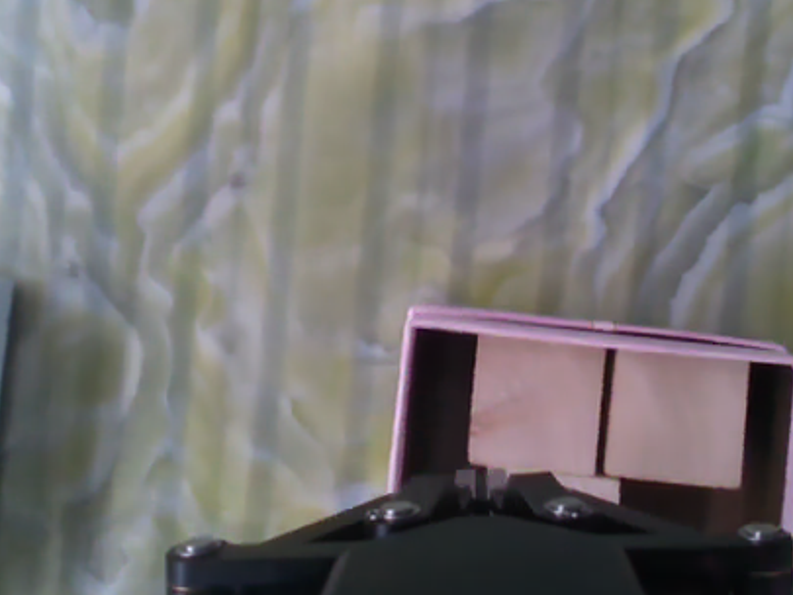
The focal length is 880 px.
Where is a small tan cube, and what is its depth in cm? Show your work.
Pixel: (678, 394)
Edges: (609, 413), (743, 425)
Apparent size = sqrt((743 - 609)**2 + (425 - 413)**2) = 135 px
Actual size ~ 4.9 cm
Distance from the camera = focal length * actual size / apparent size = 880 * 4.9 / 135 = 31.9 cm
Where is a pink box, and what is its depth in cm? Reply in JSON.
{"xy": [447, 329], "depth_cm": 31.5}
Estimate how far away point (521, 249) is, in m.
0.385
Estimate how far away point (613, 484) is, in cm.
32.4
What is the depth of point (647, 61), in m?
0.385
